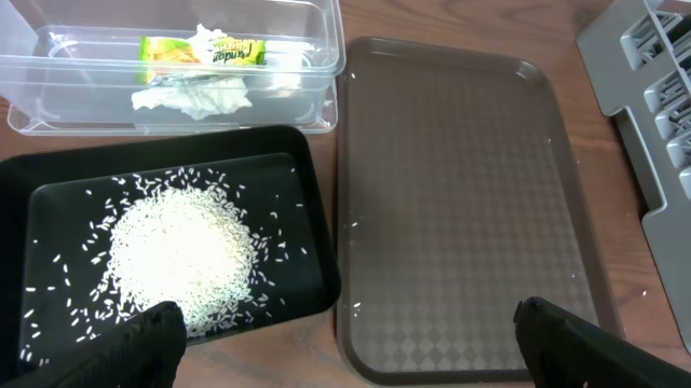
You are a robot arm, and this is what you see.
1. Along the viewing direction, how far away is the point at x=596, y=335?
About 2.8 inches.
2. please estimate depth for the point at x=546, y=129
About 18.4 inches.
3. Length of the straight line joining the point at x=348, y=70 and the point at x=546, y=129?
About 10.9 inches.
4. Which one is less deep in the scene, the point at x=105, y=91 or the point at x=438, y=21?
The point at x=105, y=91.
5. Which is nearer in depth, the point at x=348, y=70 or the point at x=3, y=69?
The point at x=3, y=69.
6. How far back from the lens is the point at x=479, y=169?
About 16.6 inches.
7. Estimate how far the point at x=438, y=21 lies from the point at x=105, y=91 in the physical scene.
About 17.1 inches.
